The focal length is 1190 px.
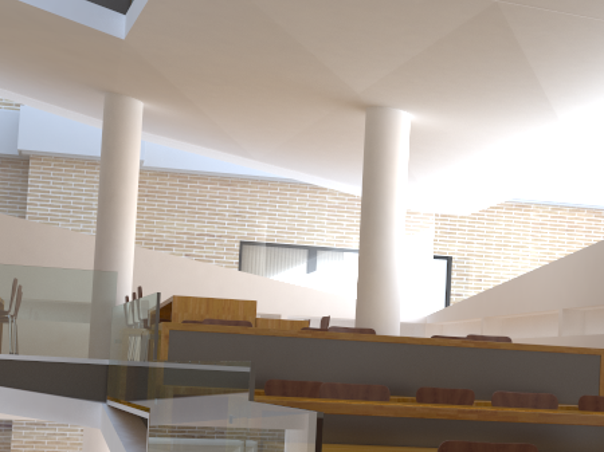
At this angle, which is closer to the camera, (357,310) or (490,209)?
(357,310)

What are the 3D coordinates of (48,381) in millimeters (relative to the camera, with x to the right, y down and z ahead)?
(-2224, 1371, 10444)

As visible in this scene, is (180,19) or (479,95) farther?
(479,95)

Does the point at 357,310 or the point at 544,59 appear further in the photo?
the point at 357,310

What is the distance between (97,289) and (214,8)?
278 centimetres

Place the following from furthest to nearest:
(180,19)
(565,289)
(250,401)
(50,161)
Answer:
(50,161)
(565,289)
(180,19)
(250,401)

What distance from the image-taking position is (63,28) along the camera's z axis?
1094cm

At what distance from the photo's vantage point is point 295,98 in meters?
11.6

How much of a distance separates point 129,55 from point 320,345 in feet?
14.1

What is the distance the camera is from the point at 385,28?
28.9ft

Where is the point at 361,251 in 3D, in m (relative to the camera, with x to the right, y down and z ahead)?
(0.56, 0.24, 11.23)

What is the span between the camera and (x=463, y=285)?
1449cm

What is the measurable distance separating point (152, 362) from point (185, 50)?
3665 mm

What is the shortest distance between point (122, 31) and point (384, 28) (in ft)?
9.43

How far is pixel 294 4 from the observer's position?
336 inches

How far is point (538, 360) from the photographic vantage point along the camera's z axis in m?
8.37

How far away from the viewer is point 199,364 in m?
6.26

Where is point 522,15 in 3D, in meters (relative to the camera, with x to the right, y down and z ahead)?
(1.47, -1.40, 8.02)

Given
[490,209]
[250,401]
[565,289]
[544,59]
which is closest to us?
[250,401]

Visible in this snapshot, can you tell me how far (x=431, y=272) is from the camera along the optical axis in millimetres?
15846

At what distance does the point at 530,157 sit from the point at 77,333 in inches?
197

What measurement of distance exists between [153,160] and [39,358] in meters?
5.50

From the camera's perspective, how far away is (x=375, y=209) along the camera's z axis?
36.7ft
